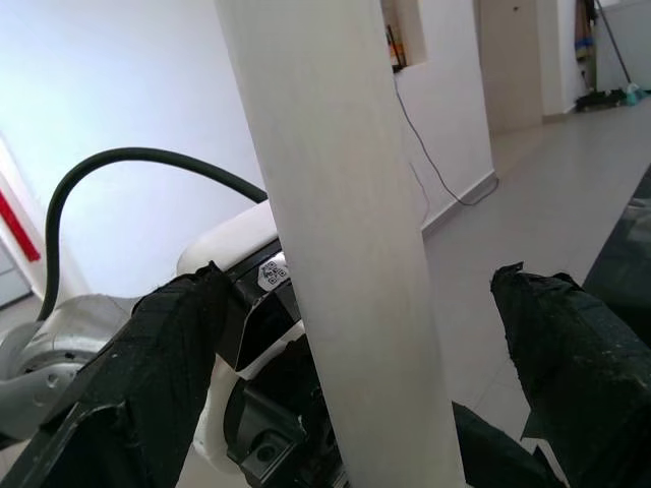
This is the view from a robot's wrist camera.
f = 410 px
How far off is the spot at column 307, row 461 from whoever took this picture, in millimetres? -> 120 millimetres
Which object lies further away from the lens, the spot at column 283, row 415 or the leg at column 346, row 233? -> the spot at column 283, row 415
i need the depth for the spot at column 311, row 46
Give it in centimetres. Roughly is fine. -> 7 centimetres
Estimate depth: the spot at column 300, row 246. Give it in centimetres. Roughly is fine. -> 8 centimetres
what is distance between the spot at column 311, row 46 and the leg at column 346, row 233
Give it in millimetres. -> 33 millimetres
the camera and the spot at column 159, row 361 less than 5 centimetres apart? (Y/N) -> N
